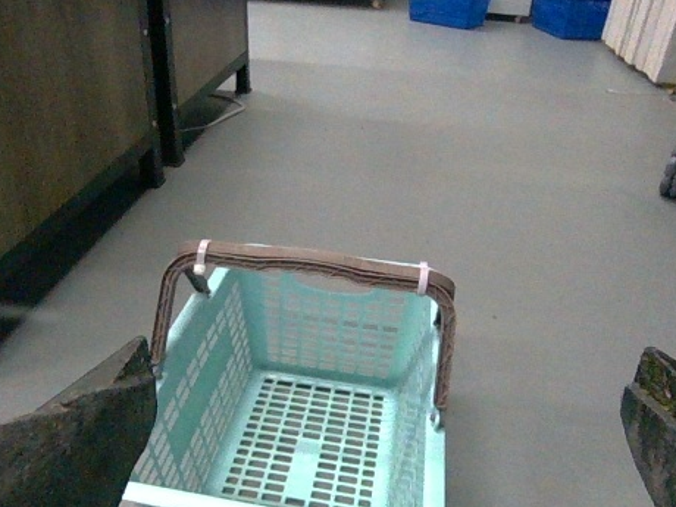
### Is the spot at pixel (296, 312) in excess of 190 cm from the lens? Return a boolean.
false

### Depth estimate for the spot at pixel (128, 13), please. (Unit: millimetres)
1133

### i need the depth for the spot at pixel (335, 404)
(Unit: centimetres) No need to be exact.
79

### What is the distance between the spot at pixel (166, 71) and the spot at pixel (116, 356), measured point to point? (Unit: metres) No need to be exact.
1.33

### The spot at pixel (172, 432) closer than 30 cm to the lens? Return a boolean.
false

